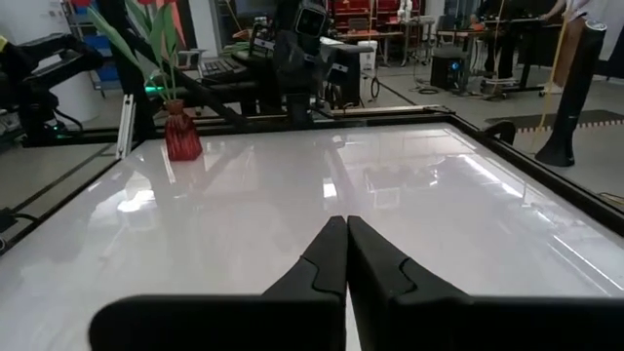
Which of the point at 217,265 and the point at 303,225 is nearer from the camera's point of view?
the point at 217,265

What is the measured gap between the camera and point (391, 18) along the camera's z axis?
538.1 centimetres

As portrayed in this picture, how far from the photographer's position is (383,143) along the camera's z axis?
2.179ft

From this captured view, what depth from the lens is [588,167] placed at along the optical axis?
260.1 centimetres

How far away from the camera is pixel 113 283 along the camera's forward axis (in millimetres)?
325

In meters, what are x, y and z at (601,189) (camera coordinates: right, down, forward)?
(2.066, 0.081, 2.252)

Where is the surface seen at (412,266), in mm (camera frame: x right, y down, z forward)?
(21, 19, 69)

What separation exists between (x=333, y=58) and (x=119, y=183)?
16.95 inches

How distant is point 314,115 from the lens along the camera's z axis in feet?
2.57

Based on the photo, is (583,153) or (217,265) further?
(583,153)

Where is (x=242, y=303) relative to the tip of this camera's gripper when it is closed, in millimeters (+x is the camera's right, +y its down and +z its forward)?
(-19, -5, -74)

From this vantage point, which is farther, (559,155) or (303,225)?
(559,155)

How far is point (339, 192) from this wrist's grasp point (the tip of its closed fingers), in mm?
376

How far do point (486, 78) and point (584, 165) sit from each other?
2989 millimetres

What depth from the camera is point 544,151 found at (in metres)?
2.75

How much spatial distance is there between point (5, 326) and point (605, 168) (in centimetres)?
352.4

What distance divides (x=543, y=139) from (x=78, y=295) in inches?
154.10

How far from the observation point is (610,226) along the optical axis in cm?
37.8

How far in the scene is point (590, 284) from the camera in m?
0.30

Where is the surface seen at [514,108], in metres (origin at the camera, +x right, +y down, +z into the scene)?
(2.728, -0.958, 4.288)

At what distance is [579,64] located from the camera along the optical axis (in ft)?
7.64

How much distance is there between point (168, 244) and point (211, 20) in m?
5.69

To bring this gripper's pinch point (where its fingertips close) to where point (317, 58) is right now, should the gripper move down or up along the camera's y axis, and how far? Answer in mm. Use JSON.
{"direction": "up", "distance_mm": 224}

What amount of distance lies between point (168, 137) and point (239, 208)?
26.1 cm

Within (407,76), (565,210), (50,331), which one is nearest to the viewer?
(50,331)

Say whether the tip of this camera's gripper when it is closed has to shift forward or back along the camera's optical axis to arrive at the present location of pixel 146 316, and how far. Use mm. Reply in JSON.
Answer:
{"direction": "back", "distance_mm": 75}

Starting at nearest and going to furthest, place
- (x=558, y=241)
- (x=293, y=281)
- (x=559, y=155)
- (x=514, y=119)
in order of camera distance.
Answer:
(x=293, y=281) → (x=558, y=241) → (x=559, y=155) → (x=514, y=119)
